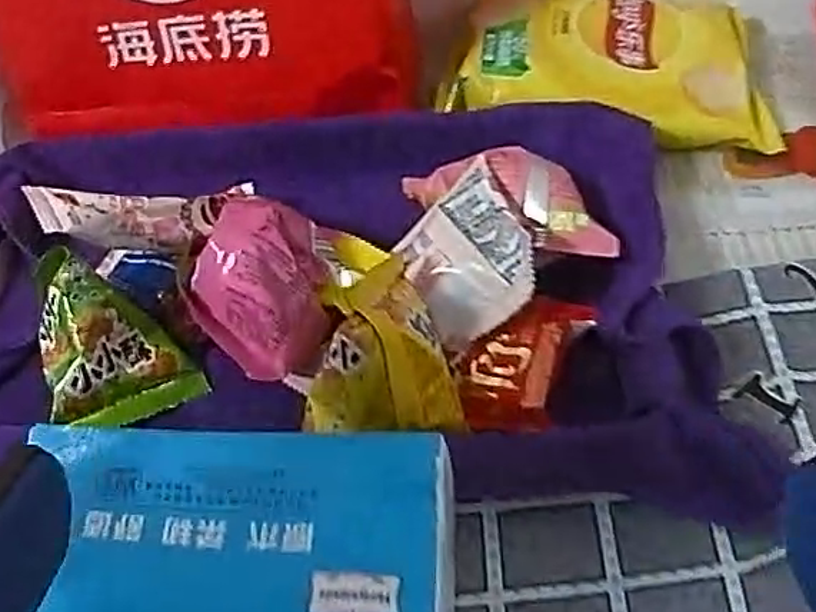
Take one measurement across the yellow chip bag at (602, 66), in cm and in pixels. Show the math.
True size ≈ 16.6 cm
Endpoints: (463, 55), (752, 79)
Size in pixels = √((752 − 463)² + (79 − 55)²) = 290 px
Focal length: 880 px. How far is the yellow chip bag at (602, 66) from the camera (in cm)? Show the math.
Depth = focal length × true size ÷ size in pixels = 880 × 16.6 ÷ 290 = 50.4 cm
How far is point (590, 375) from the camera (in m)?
0.349
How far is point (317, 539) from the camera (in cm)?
25.5
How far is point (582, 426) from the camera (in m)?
0.305
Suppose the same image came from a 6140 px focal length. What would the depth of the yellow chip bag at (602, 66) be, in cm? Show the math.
Depth = focal length × true size ÷ size in pixels = 6140 × 16.6 ÷ 290 = 351.5 cm
